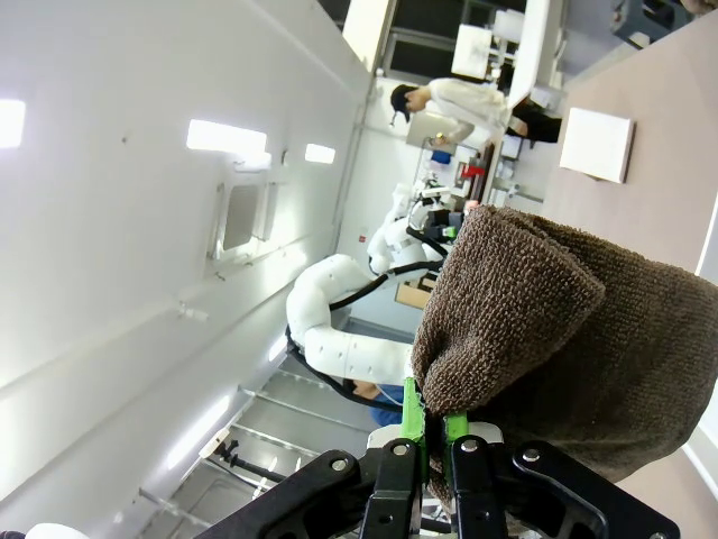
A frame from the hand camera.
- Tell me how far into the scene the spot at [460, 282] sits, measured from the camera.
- 4.5 in.
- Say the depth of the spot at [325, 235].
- 219.2 in.
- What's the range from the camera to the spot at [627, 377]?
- 4.7 in.
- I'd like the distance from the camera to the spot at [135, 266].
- 83.1 in.
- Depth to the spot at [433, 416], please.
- 4.6 in.
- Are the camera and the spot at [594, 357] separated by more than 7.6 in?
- No.
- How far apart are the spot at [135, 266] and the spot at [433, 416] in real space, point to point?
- 93.1 in.
